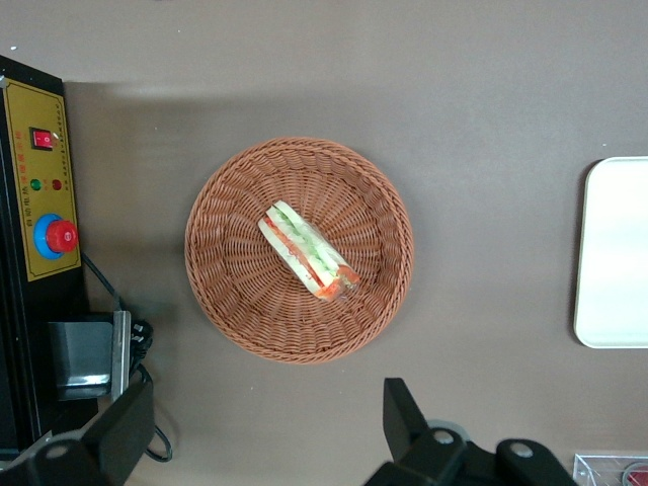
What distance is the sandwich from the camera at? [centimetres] 45.1 centimeters
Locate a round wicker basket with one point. 233,305
